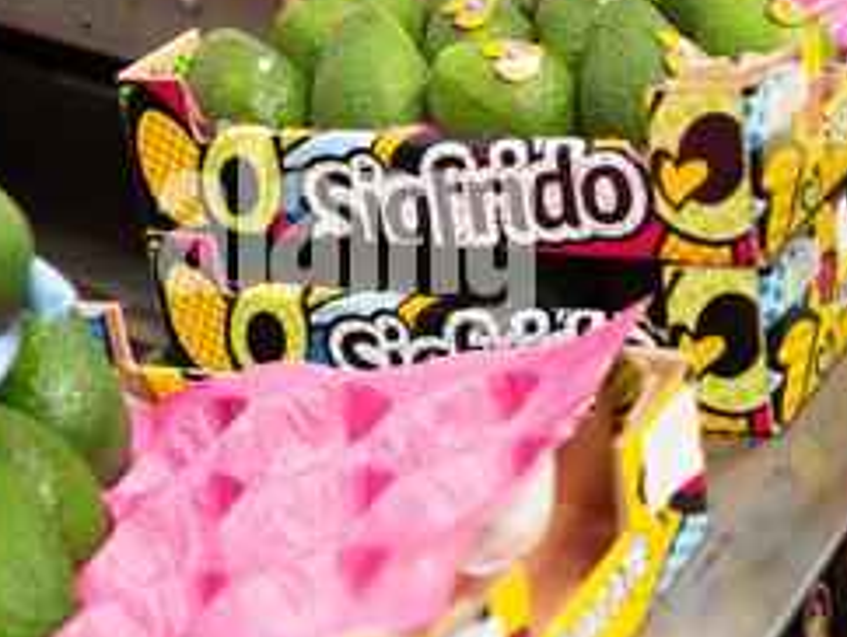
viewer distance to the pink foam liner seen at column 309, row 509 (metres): 1.30
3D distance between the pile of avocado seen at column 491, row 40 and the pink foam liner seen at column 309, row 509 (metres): 0.33
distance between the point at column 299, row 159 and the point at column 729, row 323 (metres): 0.22
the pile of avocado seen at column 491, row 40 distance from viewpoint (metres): 1.52
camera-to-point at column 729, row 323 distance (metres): 1.47
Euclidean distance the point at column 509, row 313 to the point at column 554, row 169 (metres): 0.07
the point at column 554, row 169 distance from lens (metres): 1.46
